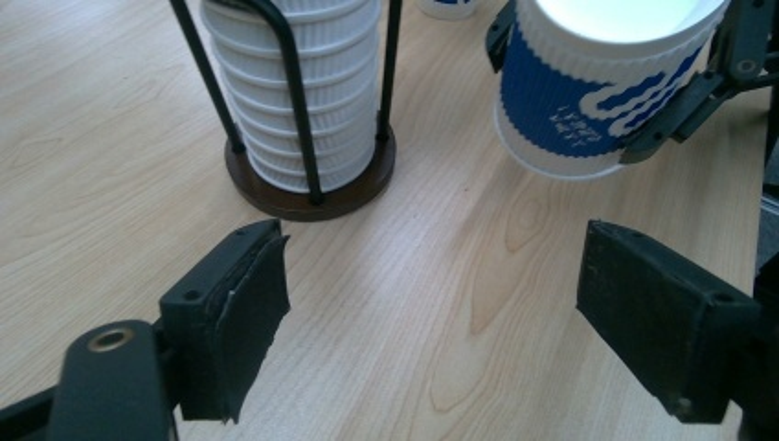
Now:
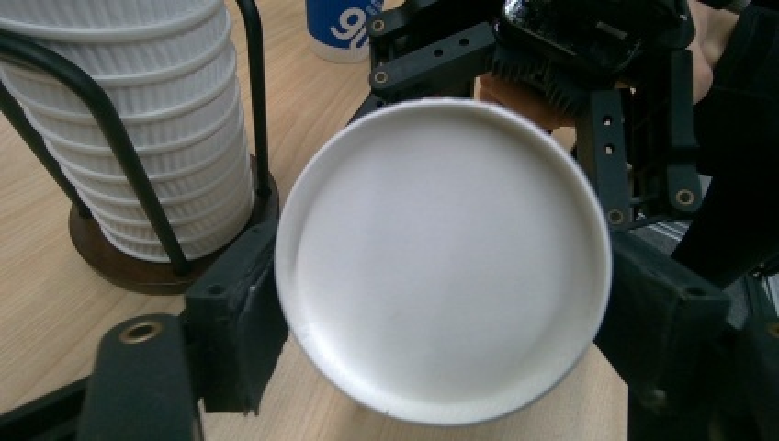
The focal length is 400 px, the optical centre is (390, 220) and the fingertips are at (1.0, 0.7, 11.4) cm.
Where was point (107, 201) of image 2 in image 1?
[266, 132]
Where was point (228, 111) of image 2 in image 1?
[371, 51]
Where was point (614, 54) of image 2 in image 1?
out of view
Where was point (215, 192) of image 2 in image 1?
[352, 128]
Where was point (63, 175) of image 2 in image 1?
[227, 110]
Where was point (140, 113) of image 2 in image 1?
[309, 48]
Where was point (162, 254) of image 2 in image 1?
[301, 185]
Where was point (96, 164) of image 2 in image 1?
[264, 96]
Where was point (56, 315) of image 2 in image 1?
[219, 230]
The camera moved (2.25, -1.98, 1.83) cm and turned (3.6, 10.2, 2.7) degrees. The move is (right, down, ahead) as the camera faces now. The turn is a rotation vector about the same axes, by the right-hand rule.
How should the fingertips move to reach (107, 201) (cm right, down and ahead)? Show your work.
Match in image 1: (266, 132)
Lens distortion: small
Corrected for the turn = (266, 132) rotated by (-3.6, -10.2, -2.7) degrees = (181, 160)
Parallax in x = 181 - 107 = 74 px
Pixels from centre = 181 - 390 = -209 px
Depth = (focal length × move right - pixels from centre × move ahead) / parallax = (400 × 2.25 - (-209) × 1.83) / 74 = (900 - (-382.47)) / 74 = 1282.47 / 74 = 17.3 cm
Right of the camera ≈ -12.4 cm
Down from the camera ≈ -0.9 cm
From the fingertips = (right, down, depth) - fingertips = (-12.4, -0.9, 17.3) - (1.0, 0.7, 11.4) = (-13.4, -1.6, 5.9) cm
Between the fingers? no
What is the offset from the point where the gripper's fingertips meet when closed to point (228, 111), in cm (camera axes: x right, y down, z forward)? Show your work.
Match in image 1: (371, 51)
Lens distortion: small
Corrected for the turn = (371, 51) rotated by (-3.6, -10.2, -2.7) degrees = (292, 79)
Parallax in x = 292 - 228 = 64 px
Pixels from centre = 292 - 390 = -98 px
Depth = (focal length × move right - pixels from centre × move ahead) / parallax = (400 × 2.25 - (-98) × 1.83) / 64 = (900 - (-179.34)) / 64 = 1079.34 / 64 = 16.9 cm
Right of the camera = (x - centre x) × depth / focal length = (228 - 390) × 16.9 / 400 = -6.8 cm
Down from the camera = (y - centre y) × depth / focal length = (111 - 220) × 16.9 / 400 = -4.6 cm
From the fingertips = (right, down, depth) - fingertips = (-6.8, -4.6, 16.9) - (1.0, 0.7, 11.4) = (-7.8, -5.3, 5.5) cm
Between the fingers? no
